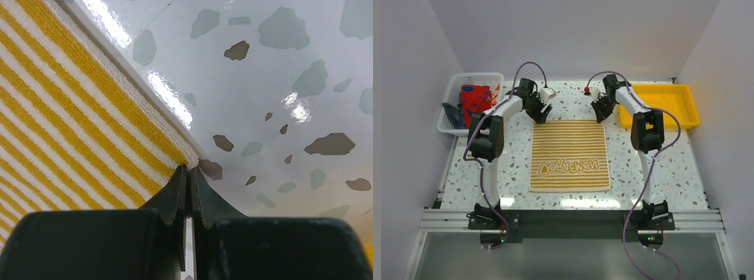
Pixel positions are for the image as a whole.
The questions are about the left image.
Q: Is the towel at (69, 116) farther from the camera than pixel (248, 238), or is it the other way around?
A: The towel at (69, 116)
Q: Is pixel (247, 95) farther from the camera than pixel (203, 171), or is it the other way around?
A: Pixel (203, 171)
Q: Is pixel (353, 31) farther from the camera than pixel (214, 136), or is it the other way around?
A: Pixel (214, 136)
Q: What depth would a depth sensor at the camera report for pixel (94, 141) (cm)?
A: 15.2cm
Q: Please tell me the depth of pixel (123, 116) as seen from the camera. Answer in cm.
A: 14.0cm
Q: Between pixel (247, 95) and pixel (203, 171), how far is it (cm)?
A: 5.6cm
